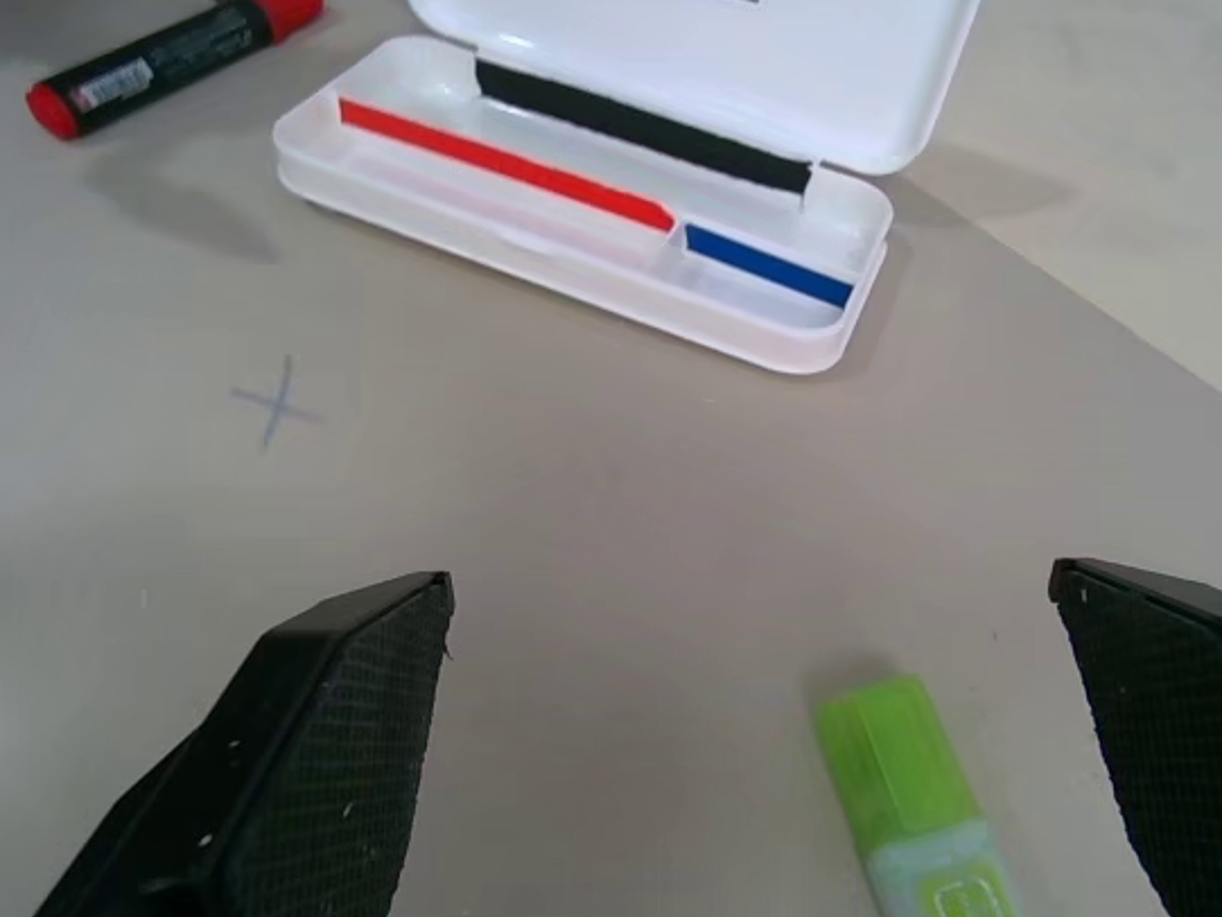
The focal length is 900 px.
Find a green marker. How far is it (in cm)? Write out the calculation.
Position in the image: (947, 902)
Edges: (883, 910), (999, 861)
Size in pixels = √((999 − 883)² + (910 − 861)²) = 126 px
Actual size ≈ 2.5 cm
Depth = focal length × actual size / size in pixels = 900 × 2.5 / 126 = 17.9 cm
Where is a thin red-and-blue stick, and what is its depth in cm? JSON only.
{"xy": [568, 190], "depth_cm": 29.3}
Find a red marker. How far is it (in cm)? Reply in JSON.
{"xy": [175, 59], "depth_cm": 31.2}
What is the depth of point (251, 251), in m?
0.274
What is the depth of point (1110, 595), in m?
0.091
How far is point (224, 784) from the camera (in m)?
0.061
